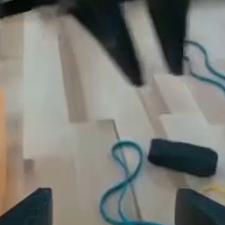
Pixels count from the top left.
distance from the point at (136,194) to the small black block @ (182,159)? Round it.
As the crow flies, the point at (136,194) to the small black block @ (182,159) is 0.05m.
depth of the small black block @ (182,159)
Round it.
Seen from the camera, the small black block @ (182,159) lies at a depth of 0.31m.
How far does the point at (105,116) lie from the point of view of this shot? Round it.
The camera is separated from the point at (105,116) by 0.37m.
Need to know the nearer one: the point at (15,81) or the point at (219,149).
Of the point at (15,81) and the point at (219,149), nearest the camera position is the point at (219,149).
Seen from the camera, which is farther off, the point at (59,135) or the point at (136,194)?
Of the point at (59,135) and the point at (136,194), the camera is farther from the point at (59,135).
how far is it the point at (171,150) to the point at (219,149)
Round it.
Taking depth into account, the point at (171,150) and the point at (219,149) are 0.05m apart.
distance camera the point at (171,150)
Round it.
Seen from the camera, the point at (171,150) lies at a depth of 0.31m.
